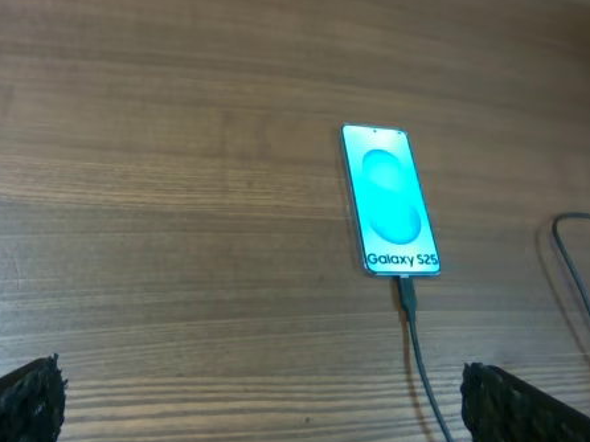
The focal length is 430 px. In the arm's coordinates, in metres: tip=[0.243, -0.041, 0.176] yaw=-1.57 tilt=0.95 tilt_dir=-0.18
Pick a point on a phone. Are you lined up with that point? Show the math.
Phone: pixel (398, 250)
Going straight down, the gripper lands at: (190, 424)
Gap right in the picture ≈ 0.155 m
Gap up in the picture ≈ 0.134 m
Picture right, in the arm's axes = (cos(yaw), sin(yaw)) = (cos(-1.57), sin(-1.57)) = (0.001, -1.000)
Picture up, in the arm's axes = (-sin(yaw), cos(yaw)) = (1.000, 0.001)
Move = gap right × picture right + gap up × picture up = 0.155 × (0.001, -1.000) + 0.134 × (1.000, 0.001) = (0.134, -0.155) m
Goal = tip + move = (0.243, -0.041) + (0.134, -0.155) = (0.377, -0.196) m
Length of the move = √(0.134² + (-0.155)²) = 0.205 m
Lined up (within 0.02 m)? 0.205 ≥ 0.02, so no
